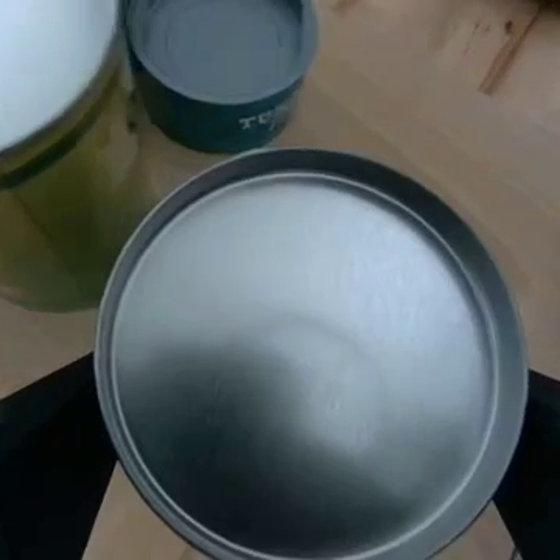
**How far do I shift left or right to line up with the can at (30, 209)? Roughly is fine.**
Left: 5cm.

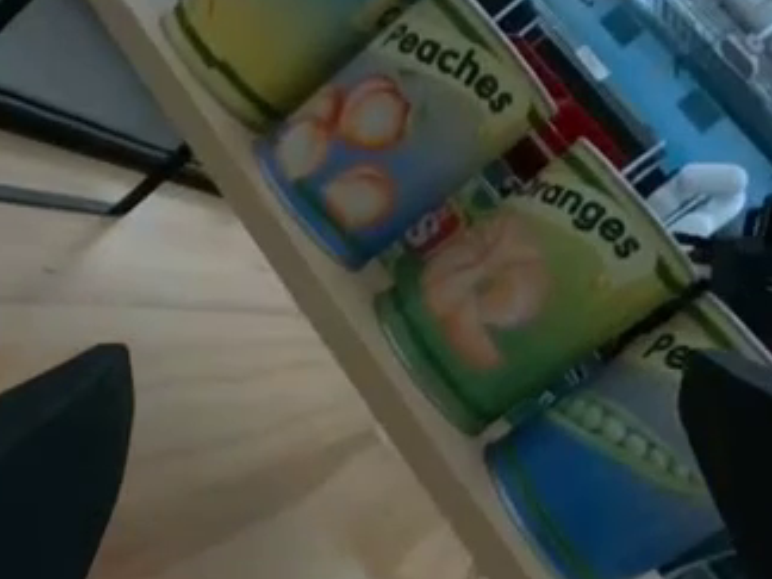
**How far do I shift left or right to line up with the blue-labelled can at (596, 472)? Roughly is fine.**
Right: 7cm.

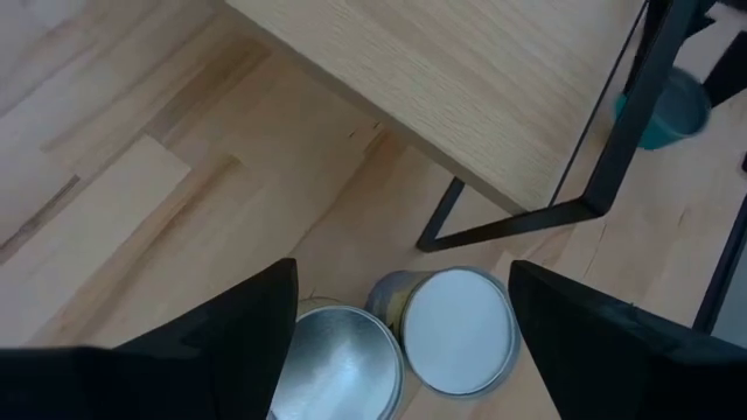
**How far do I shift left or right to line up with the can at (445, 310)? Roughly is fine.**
Right: 3cm.

